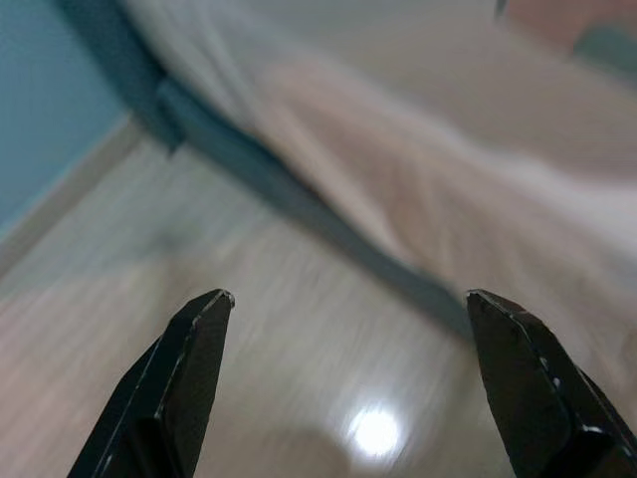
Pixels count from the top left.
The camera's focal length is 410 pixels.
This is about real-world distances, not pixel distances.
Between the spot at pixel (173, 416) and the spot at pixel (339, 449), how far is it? 61.9 centimeters
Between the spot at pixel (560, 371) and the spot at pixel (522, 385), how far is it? 0.9 centimeters
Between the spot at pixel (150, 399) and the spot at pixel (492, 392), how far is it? 7.5 centimeters
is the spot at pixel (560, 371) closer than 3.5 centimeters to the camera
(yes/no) No
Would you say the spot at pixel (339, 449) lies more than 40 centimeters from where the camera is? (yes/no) Yes
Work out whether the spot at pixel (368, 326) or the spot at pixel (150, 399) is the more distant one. The spot at pixel (368, 326)
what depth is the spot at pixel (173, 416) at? 7.0 centimeters
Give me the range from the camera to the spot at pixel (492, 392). 9.6 centimeters
